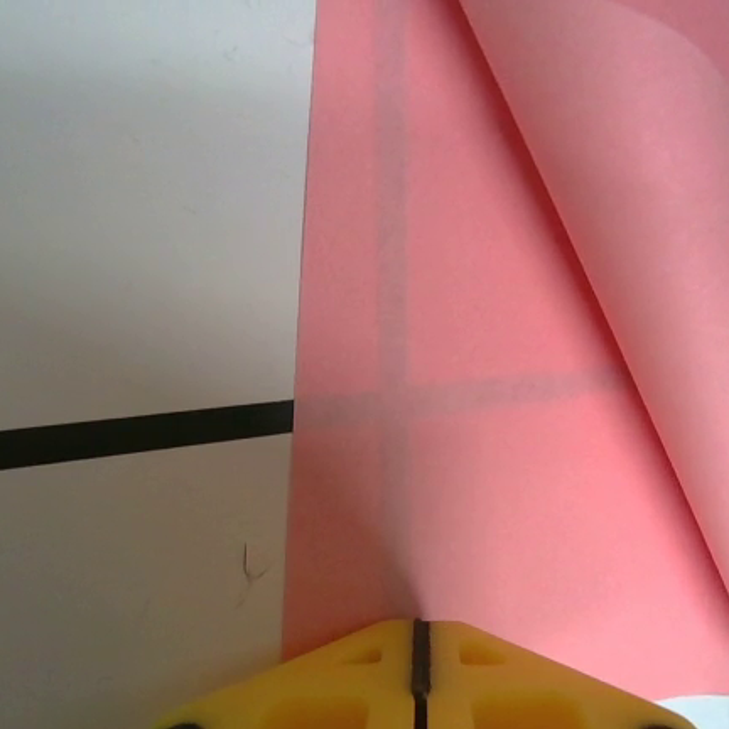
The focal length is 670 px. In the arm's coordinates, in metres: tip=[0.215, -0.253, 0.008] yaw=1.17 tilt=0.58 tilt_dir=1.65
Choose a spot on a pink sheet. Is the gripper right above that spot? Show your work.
Pink sheet: pixel (567, 206)
Going straight down, the gripper lands at: (412, 643)
Error right in the picture: about 0.019 m
Error up in the picture: about 0.060 m
Picture right, in the arm's axes = (cos(yaw), sin(yaw)) = (cos(1.17), sin(1.17)) = (0.390, 0.921)
Picture up, in the arm's axes = (-sin(yaw), cos(yaw)) = (-0.921, 0.390)
Move = error right * picture right + error up * picture up = 0.019 * (0.390, 0.921) + 0.060 * (-0.921, 0.390) = (-0.048, 0.041) m
New position = tip + move = (0.215, -0.253) + (-0.048, 0.041) = (0.167, -0.212) m
Length of the move = sqrt((-0.048)^2 + 0.041^2) = 0.063 m
Lined up (within 0.02 m)? 0.063 >= 0.02, so no
